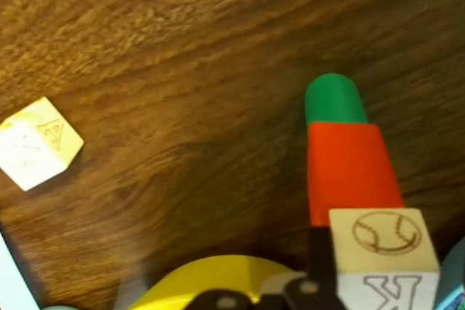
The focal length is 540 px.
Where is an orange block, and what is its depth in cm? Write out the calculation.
Pixel: (350, 174)
Edges: (307, 177), (388, 157)
Span in the image = sqrt((388 - 307)^2 + (177 - 157)^2) = 83 px
True span: about 3.2 cm
Distance = focal length * true span / span in the image = 540 * 3.2 / 83 = 20.8 cm
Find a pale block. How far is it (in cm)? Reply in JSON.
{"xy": [383, 247], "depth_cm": 15.7}
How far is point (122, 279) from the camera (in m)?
0.354
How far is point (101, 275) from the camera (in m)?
0.352
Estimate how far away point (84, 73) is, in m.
0.271
